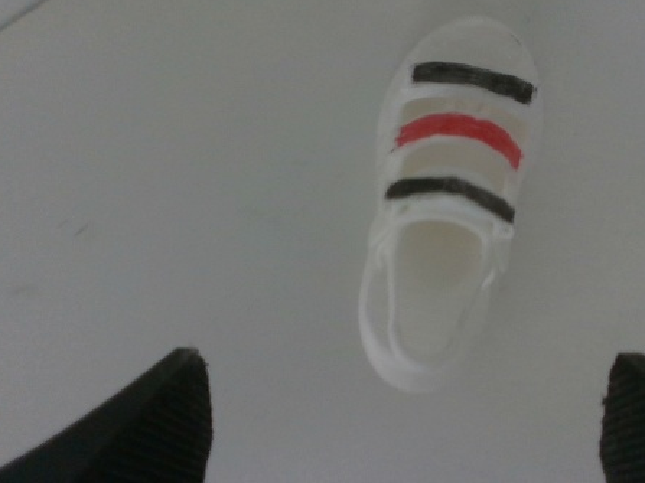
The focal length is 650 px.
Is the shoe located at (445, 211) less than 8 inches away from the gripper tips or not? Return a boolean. true
